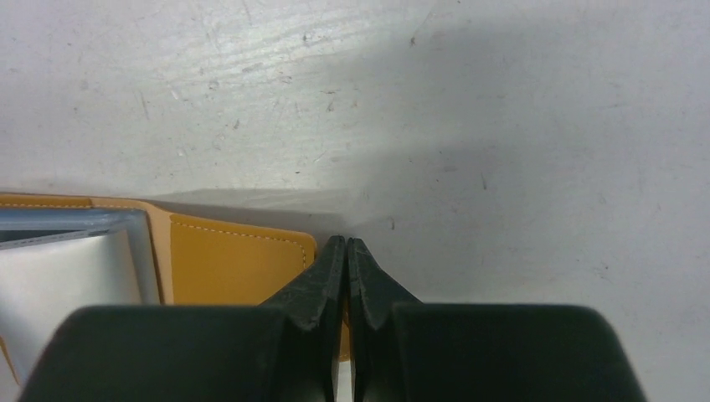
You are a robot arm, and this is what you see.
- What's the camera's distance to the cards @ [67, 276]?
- Around 14.1 centimeters.
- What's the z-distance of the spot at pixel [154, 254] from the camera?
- Around 15.2 centimeters.
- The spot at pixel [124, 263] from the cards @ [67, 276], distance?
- Around 2.1 centimeters.
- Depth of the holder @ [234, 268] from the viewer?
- Around 13.5 centimeters.
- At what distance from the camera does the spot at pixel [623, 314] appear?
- Around 15.4 centimeters.
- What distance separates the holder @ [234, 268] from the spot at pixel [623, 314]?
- Around 16.3 centimeters.
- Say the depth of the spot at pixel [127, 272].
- Around 14.6 centimeters.
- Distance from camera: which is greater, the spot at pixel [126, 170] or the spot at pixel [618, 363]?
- The spot at pixel [126, 170].
